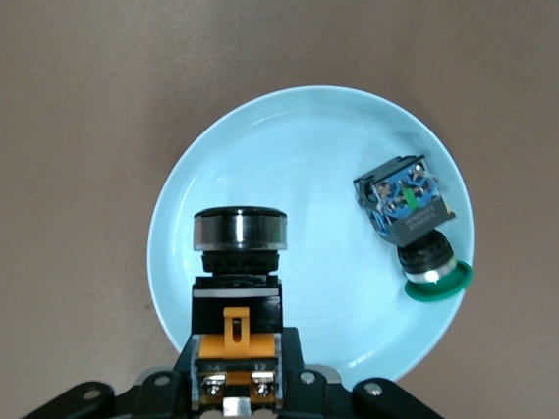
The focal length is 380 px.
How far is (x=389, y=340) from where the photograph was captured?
0.24 metres

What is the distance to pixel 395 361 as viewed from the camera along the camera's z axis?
0.777 ft

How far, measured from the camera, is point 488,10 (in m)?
0.22

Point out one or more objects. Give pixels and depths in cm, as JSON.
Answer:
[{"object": "plate", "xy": [296, 162], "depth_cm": 21.5}, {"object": "switch", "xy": [239, 290], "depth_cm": 11.8}]

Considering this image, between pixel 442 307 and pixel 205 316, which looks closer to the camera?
pixel 205 316

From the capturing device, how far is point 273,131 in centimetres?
20.9

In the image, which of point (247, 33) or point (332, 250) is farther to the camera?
point (332, 250)

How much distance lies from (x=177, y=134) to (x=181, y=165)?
0.085ft

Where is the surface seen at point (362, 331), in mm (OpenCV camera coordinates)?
(52, 76, 240)

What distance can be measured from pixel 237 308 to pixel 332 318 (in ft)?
0.43

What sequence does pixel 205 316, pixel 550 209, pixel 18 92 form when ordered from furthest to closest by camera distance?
pixel 550 209 → pixel 18 92 → pixel 205 316

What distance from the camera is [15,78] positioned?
0.616ft

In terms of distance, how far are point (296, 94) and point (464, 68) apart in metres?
0.11

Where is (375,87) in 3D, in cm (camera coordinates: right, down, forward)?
(5.5, -7.0, 22.0)

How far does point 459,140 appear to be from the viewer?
0.23 m

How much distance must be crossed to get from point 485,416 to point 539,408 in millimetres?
42

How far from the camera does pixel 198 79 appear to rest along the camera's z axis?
20.3 centimetres

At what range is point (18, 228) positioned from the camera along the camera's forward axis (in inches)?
7.90
